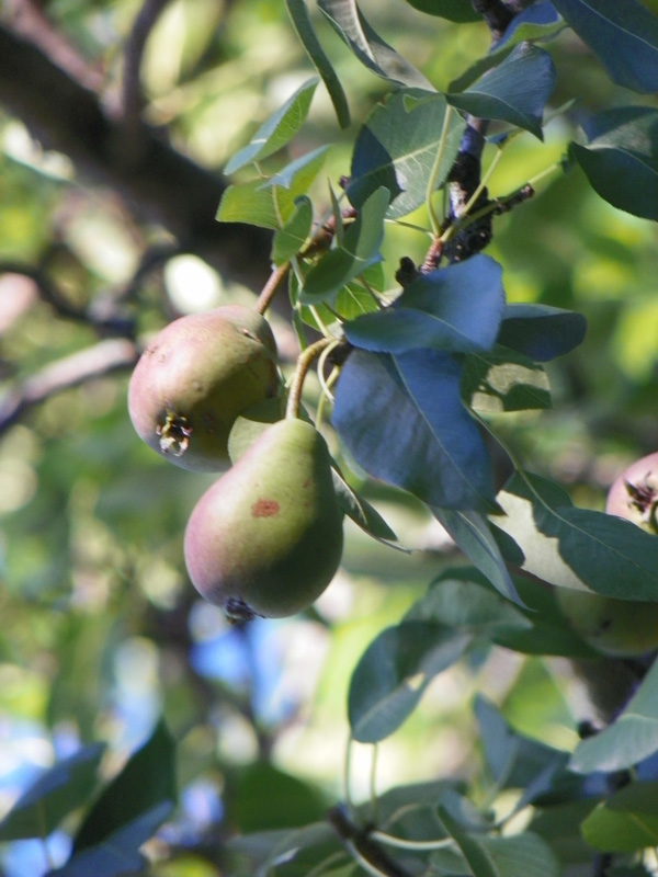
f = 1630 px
> What distance is the pear at (x=268, y=526) from the camera at? A rough figure will do.
57 centimeters
> What's the distance between the pear at (x=268, y=526) and the leaf at (x=412, y=426)? A rough figure will do.
6 centimeters
> 30 centimeters — is the sunlit leaf at (x=404, y=149) closer than that to the camera? Reply YES or NO.
NO
